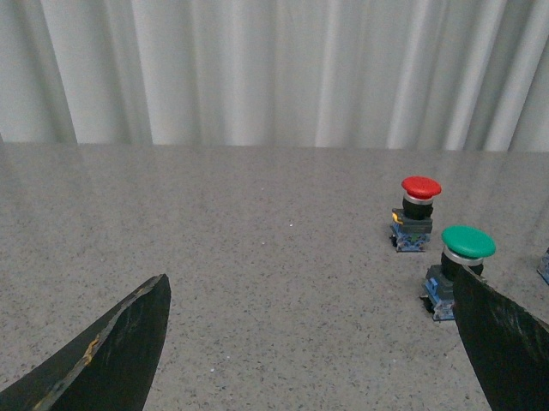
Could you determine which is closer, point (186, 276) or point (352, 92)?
point (186, 276)

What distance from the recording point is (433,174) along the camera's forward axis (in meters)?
0.565

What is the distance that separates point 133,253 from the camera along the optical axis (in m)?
0.367

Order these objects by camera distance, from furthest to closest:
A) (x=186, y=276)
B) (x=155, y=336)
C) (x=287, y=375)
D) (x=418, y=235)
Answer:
(x=418, y=235)
(x=186, y=276)
(x=287, y=375)
(x=155, y=336)

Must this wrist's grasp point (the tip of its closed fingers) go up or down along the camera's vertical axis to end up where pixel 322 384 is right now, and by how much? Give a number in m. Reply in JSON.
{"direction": "down", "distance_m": 0.100}

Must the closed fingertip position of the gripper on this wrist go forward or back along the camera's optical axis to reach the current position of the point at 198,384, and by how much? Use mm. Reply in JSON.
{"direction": "forward", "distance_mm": 135}

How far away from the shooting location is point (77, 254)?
0.363m

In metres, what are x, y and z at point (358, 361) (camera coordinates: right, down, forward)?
(0.063, 0.113, 0.254)

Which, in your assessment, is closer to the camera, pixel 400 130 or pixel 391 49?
pixel 391 49

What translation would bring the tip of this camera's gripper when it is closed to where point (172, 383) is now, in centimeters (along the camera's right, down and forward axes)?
(-8.0, 9.9, 13.6)

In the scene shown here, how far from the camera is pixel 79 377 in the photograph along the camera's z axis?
6.1cm

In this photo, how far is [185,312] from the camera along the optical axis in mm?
294

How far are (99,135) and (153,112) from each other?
0.130m

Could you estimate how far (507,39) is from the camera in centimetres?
58.1

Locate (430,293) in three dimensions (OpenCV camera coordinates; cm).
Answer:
(13.4, 7.1, 29.3)

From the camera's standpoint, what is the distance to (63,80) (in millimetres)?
616

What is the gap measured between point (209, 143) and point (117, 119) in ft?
0.621

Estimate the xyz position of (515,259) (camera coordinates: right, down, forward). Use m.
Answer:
(0.259, 0.053, 0.364)

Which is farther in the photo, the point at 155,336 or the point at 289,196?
the point at 289,196

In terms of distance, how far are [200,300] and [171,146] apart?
1.451 feet

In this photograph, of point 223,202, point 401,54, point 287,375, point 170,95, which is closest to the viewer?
point 287,375

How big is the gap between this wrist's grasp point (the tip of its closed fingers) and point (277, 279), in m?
0.236

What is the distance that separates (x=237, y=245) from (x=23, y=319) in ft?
0.663

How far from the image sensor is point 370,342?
0.882ft

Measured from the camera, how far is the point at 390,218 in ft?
1.426

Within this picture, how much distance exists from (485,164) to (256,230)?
0.460 meters

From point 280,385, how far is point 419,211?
220 mm
